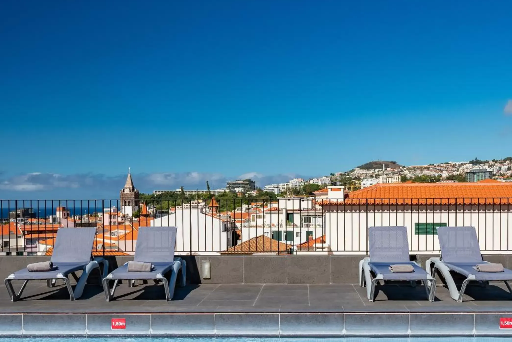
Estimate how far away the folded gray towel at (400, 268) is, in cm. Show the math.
Edges: (389, 268), (413, 268)
Physical size ≈ 36.3 cm
Size in pixels = 413 − 389 = 24 px
Focal length ≈ 470 px
Depth = focal length × physical size ÷ size in pixels = 470 × 36.3 ÷ 24 = 710.9 cm
